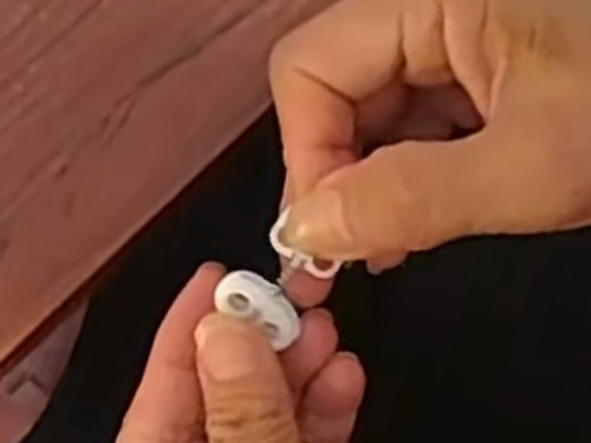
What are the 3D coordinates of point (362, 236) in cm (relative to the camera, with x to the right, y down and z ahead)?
(1.5, 0.4, 24.6)

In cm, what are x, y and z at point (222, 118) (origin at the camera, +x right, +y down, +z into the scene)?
(-2.0, -2.8, 30.0)

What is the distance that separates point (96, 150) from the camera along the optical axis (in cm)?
29.5

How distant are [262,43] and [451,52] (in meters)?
0.072

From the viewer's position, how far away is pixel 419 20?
0.249 meters

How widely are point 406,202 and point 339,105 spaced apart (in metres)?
0.038

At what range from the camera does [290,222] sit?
0.856 ft

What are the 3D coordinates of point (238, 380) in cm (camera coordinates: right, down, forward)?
(-1.4, 3.8, 26.0)

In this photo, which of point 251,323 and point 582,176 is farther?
point 251,323

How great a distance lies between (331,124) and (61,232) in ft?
0.261

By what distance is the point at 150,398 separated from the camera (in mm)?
267

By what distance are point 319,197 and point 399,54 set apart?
0.122 ft

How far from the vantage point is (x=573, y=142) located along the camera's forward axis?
233 mm

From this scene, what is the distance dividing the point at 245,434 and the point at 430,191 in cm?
7.2

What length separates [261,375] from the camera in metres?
0.260

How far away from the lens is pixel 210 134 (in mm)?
298

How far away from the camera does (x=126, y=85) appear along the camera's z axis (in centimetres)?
30.0

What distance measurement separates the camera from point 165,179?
29.4 centimetres

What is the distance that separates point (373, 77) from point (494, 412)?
211 mm
